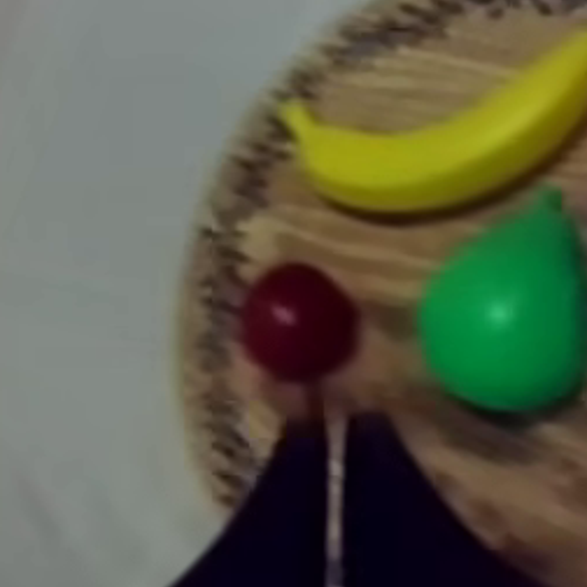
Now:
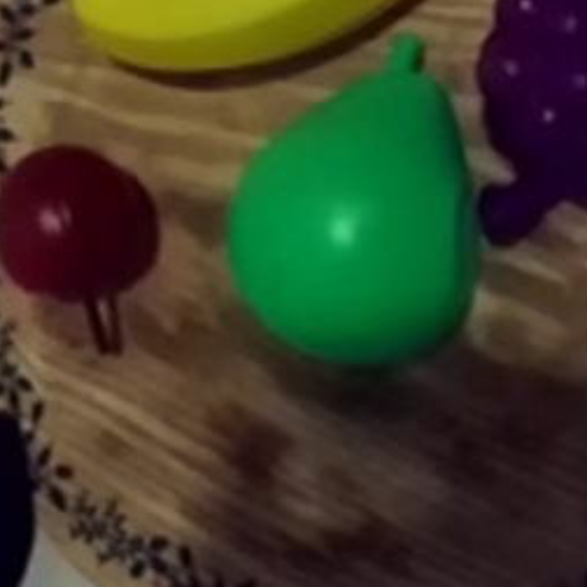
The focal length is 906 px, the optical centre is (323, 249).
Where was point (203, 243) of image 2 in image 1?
[393, 338]
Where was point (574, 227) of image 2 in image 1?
out of view
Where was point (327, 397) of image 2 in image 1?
[485, 451]
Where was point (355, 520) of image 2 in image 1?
[496, 541]
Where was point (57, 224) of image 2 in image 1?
[289, 318]
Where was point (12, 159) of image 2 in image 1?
[249, 274]
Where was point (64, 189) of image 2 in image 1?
[294, 294]
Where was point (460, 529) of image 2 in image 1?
[581, 548]
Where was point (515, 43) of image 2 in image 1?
out of view
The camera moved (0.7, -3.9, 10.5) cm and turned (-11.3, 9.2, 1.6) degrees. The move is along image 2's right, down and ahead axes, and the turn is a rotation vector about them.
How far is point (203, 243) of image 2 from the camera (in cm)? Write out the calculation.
In image 1: (393, 338)
Lens distortion: small
Without the rotation = (393, 338) rotated by (11.3, -9.2, -1.6) degrees = (247, 158)
Disparity in y = 158 - 243 = -85 px
Pixels from centre = 158 - 249 = -91 px
Depth = (focal length × move down - pixels from centre × move ahead) / disparity = (906 × (-3.9) - (-91) × 10.5) / (-85) = (-3533.4 - (-955.5)) / (-85) = -2577.9 / (-85) = 30.3 cm
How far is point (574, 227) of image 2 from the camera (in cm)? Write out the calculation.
In image 1: out of view, so can't triangulate
Estimated depth ≈ 26.7 cm
